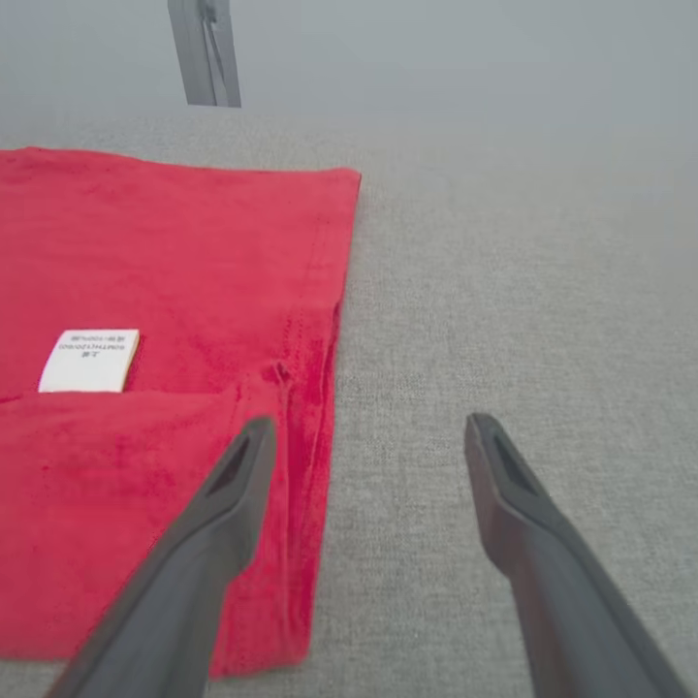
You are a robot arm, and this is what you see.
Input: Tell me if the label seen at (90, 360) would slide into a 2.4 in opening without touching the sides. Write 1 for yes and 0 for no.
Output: 1
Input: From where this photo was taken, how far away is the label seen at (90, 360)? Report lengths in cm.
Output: 16.1 cm
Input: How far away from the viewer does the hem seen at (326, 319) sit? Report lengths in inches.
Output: 7.2 in
